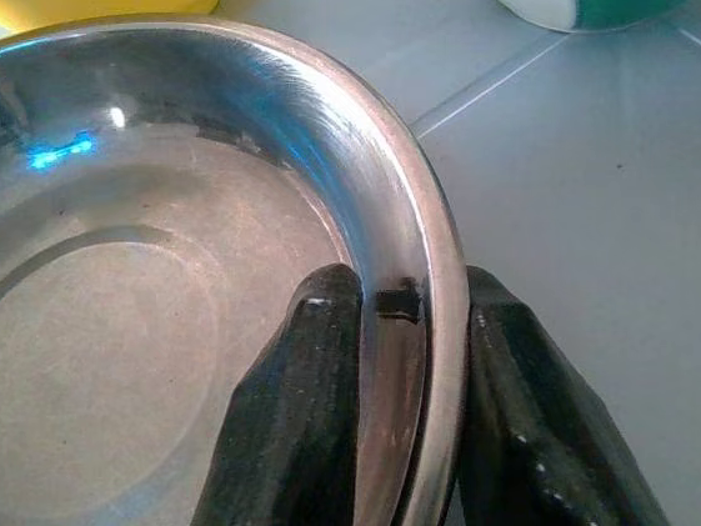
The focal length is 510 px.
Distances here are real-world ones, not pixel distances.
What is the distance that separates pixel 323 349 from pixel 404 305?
21mm

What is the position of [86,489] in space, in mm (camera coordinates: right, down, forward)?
(-58, 49, 110)

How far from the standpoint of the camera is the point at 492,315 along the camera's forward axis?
7.3 centimetres

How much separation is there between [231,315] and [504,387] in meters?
0.08

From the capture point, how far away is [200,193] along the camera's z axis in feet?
0.47

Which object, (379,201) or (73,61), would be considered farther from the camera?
(73,61)

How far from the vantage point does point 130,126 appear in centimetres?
14.5

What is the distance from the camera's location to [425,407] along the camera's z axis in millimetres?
69

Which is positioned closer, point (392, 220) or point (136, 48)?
point (392, 220)

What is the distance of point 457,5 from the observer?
166 millimetres

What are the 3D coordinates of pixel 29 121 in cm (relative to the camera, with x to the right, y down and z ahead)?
(-9.1, -4.0, 14.0)

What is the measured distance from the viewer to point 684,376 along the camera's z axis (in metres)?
0.10

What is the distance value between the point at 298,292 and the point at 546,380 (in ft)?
0.13

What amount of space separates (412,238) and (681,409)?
61mm

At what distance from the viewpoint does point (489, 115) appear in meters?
0.14

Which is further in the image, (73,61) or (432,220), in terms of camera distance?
(73,61)

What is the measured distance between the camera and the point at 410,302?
8.3 cm

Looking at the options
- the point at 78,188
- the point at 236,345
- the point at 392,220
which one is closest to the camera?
the point at 392,220

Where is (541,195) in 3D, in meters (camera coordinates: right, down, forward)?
(0.047, -0.017, 0.123)

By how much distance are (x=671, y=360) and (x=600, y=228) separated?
1.29 inches

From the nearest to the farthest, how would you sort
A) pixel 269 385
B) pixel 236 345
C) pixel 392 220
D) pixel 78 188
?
pixel 269 385, pixel 392 220, pixel 236 345, pixel 78 188

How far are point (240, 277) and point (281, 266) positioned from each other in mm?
12

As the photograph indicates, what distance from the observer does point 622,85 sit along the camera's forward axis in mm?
138
